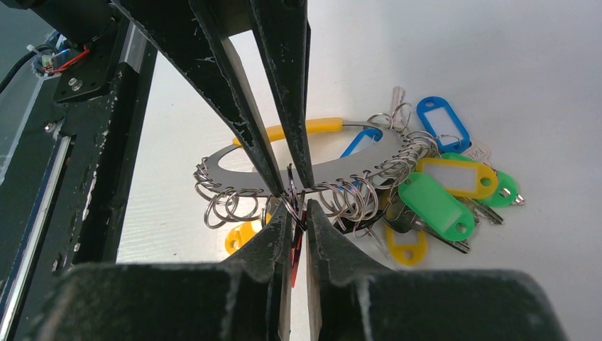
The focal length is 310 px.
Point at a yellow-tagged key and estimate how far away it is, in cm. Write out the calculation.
Location: (467, 177)
Edge pixels: (454, 196), (459, 160)
Size in pixels = √((459 - 454)² + (196 - 160)²) = 36 px
Physical size ≈ 2.2 cm
Depth = focal length × physical size / size in pixels = 310 × 2.2 / 36 = 18.9 cm
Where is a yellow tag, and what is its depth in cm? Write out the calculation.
Location: (408, 253)
Edge pixels: (387, 244), (426, 250)
Size in pixels = √((426 - 387)² + (250 - 244)²) = 39 px
Physical size ≈ 2.2 cm
Depth = focal length × physical size / size in pixels = 310 × 2.2 / 39 = 17.5 cm
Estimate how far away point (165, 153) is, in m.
0.269
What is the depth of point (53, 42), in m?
0.386
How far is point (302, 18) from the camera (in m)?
0.091
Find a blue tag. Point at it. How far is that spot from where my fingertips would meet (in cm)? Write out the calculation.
Where the fingertips would meet: pixel (299, 206), depth ≈ 14.9 cm
Blue tag: pixel (441, 123), depth ≈ 20.9 cm
Ahead = object depth - fingertip depth = 20.9 - 14.9 = 6.0 cm
Right of the fingertips ≈ 9.7 cm
Down from the fingertips ≈ -4.9 cm
Total distance = √(ahead² + right² + down²) = √(6.0² + 9.7² + (-4.9)²) = 12.4 cm
